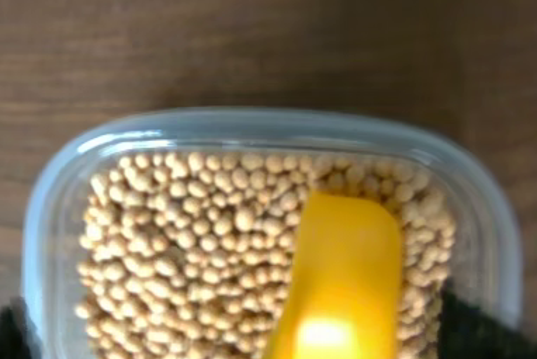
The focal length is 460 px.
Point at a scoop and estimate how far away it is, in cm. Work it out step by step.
Location: (343, 296)
Edge pixels: (282, 310), (398, 350)
Size in the image = sqrt((398 - 282)**2 + (350 - 310)**2) = 123 px
Actual size ~ 4.0 cm
Distance = focal length * actual size / size in the image = 460 * 4.0 / 123 = 15.0 cm
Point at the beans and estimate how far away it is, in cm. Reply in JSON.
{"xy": [180, 265], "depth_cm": 16.5}
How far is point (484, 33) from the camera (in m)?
0.201
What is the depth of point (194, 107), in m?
0.221
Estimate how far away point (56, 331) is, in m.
0.166
